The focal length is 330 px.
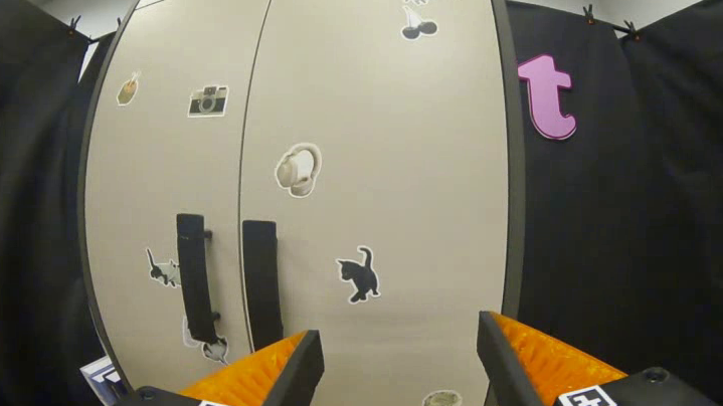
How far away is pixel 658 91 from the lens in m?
0.606

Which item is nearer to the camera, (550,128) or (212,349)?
(212,349)

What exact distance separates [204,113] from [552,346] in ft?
1.232

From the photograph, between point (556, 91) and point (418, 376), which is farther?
point (556, 91)

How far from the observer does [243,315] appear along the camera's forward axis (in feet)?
1.035

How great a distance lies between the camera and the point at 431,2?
298 mm

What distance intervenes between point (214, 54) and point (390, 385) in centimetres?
47.3

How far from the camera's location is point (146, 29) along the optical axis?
33.2cm

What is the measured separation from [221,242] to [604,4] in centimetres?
156.8

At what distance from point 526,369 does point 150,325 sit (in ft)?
1.401

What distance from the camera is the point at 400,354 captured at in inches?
11.96

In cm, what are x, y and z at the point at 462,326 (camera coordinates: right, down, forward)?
(10.0, 14.4, 29.6)

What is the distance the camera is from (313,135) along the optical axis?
1.002 feet

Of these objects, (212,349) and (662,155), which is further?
(662,155)

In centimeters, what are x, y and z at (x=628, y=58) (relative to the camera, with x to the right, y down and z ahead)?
(84.7, -52.4, 66.6)

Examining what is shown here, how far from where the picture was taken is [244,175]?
1.022ft

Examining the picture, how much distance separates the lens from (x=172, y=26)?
32.4 cm

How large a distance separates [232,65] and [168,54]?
11.3 centimetres

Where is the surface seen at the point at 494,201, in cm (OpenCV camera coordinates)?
(12.6, -0.1, 28.9)

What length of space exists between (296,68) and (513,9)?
823 millimetres

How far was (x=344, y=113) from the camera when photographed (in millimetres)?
303
